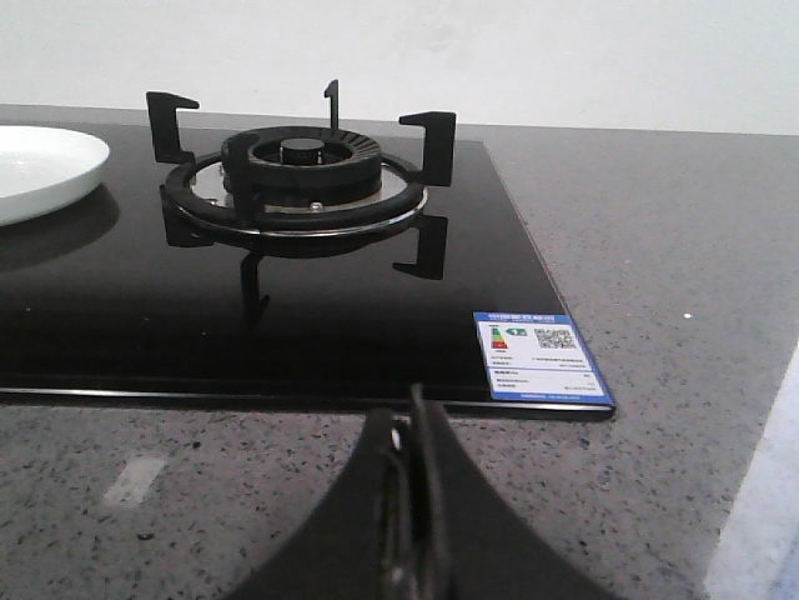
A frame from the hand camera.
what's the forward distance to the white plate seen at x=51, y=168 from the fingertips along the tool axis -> 34.3 cm
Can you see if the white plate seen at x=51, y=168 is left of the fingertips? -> yes
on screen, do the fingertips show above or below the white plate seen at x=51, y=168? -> below
